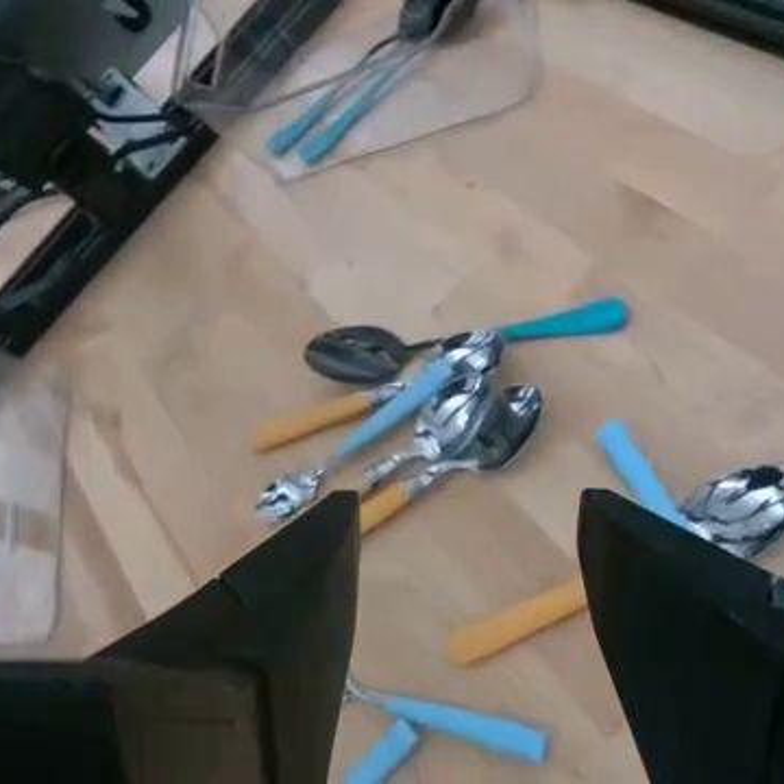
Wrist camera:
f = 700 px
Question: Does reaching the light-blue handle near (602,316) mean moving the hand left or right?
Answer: right

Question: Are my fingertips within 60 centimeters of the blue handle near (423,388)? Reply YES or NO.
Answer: YES

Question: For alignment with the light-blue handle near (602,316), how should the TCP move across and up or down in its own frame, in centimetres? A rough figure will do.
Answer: 11 centimeters right / 4 centimeters down

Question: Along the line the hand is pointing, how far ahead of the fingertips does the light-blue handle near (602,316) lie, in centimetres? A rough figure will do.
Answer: 30 centimeters

